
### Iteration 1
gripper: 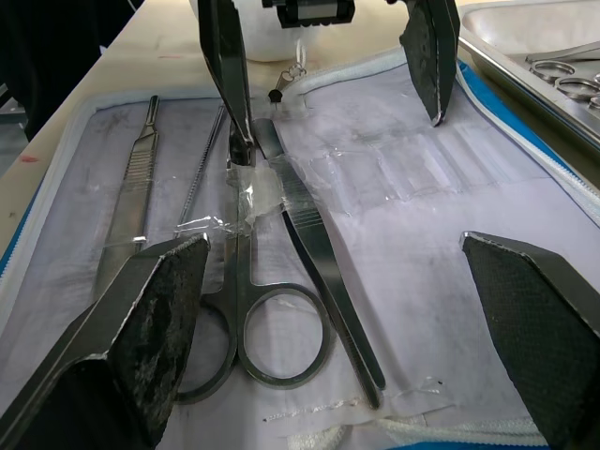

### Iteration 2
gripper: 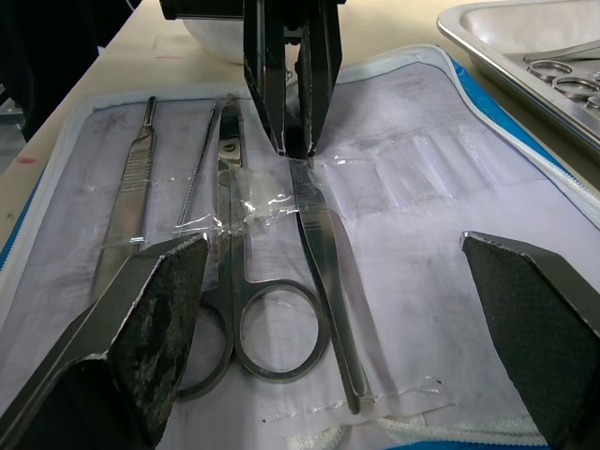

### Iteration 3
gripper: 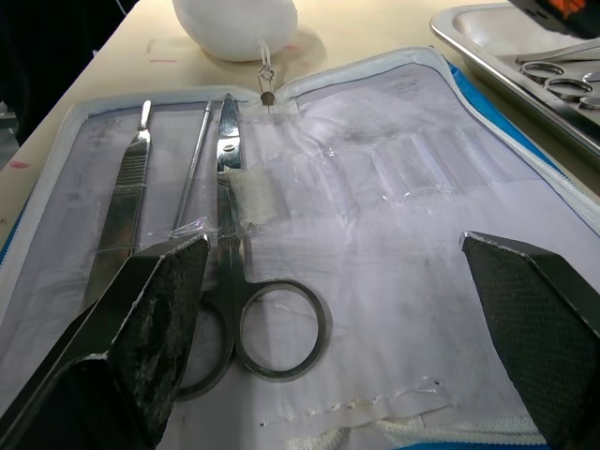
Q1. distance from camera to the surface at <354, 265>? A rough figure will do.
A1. 0.10 meters

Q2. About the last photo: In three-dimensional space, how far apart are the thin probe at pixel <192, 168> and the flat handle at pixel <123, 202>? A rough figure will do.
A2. 0.03 meters

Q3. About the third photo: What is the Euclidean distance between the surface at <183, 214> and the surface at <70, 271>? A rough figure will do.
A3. 0.04 meters

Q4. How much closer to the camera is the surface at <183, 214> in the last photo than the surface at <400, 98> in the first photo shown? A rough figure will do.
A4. 0.04 meters

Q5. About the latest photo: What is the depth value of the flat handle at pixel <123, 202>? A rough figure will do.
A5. 0.12 meters

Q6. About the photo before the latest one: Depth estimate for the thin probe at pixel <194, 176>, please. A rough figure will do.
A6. 0.13 meters

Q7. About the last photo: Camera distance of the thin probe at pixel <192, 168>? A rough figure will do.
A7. 0.13 meters

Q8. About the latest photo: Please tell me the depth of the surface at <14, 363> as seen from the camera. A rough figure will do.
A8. 0.09 meters

